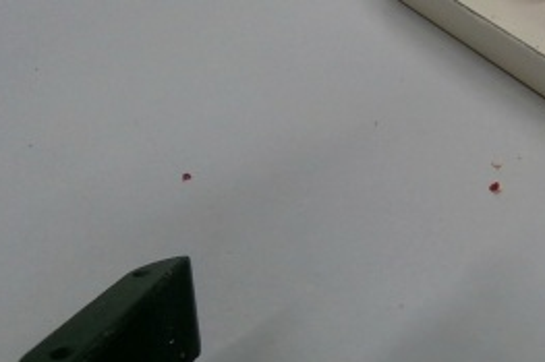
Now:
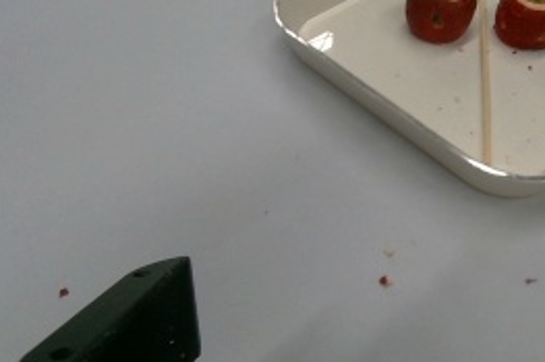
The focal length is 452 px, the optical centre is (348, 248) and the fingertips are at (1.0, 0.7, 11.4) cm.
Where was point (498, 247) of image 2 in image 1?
out of view
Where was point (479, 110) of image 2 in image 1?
out of view
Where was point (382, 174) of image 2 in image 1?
[483, 100]
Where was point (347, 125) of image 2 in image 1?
[445, 56]
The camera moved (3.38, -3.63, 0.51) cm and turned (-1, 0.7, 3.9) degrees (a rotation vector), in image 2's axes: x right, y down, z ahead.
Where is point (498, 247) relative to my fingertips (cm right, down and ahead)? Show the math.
In image 1: out of view, so can't triangulate
Depth by eye ≈ 15.2 cm
Right of the camera = (x − centre x) × depth / focal length = (498 − 348) × 15.2 / 452 = 5.0 cm
Down from the camera = (y − centre y) × depth / focal length = (247 − 248) × 15.2 / 452 = 0.0 cm
Offset = (right, down, depth) − fingertips = (5.0, 0.0, 15.2) − (1.0, 0.7, 11.4) = (4.0, -0.7, 3.8) cm
Would the fingertips close on that exact spot? no
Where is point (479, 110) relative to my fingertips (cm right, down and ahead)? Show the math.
In image 1: out of view, so can't triangulate
Depth by eye ≈ 18.2 cm
Right of the camera = (x − centre x) × depth / focal length = (479 − 348) × 18.2 / 452 = 5.3 cm
Down from the camera = (y − centre y) × depth / focal length = (110 − 248) × 18.2 / 452 = -5.6 cm
Offset = (right, down, depth) − fingertips = (5.3, -5.6, 18.2) − (1.0, 0.7, 11.4) = (4.3, -6.3, 6.8) cm
Would the fingertips close on that exact spot? no
